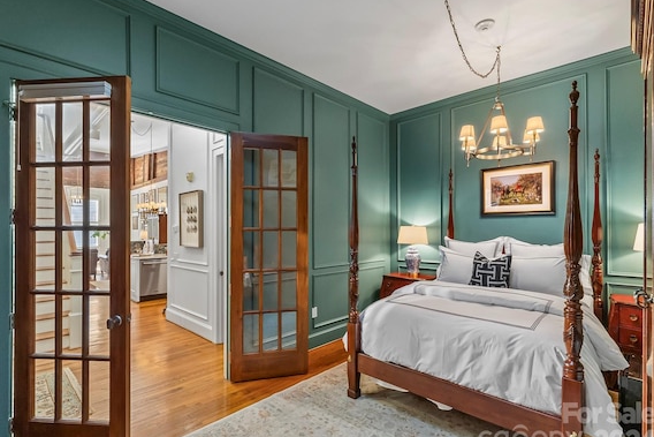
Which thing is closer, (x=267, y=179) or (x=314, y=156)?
(x=267, y=179)

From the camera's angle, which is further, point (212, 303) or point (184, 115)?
point (212, 303)

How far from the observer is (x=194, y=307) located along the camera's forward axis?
4376 mm

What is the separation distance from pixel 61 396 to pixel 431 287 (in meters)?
2.77

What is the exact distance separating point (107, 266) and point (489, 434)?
261 centimetres

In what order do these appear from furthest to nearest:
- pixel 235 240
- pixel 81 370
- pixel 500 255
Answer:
1. pixel 500 255
2. pixel 235 240
3. pixel 81 370

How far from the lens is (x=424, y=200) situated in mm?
4724

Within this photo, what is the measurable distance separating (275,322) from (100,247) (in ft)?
5.54

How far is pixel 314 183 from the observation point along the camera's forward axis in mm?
3962

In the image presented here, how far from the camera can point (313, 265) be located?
3892 mm

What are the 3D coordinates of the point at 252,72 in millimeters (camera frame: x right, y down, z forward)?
(-708, -1380, 3250)

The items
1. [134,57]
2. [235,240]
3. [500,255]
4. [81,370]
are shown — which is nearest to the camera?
[81,370]

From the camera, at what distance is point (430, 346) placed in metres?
2.36

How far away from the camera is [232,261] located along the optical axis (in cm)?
301

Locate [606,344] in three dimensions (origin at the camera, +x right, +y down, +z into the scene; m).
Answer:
(1.78, 0.81, 2.27)

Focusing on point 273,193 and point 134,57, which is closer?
point 134,57

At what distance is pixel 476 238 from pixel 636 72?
2120 millimetres

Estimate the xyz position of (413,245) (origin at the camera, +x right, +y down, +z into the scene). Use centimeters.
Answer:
(118, 37, 474)

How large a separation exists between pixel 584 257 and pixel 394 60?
2.60 metres

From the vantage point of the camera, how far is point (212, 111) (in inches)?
114

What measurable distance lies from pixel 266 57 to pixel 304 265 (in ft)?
6.69

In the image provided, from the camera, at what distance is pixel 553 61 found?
11.7 ft

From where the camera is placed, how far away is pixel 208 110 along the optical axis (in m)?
2.88
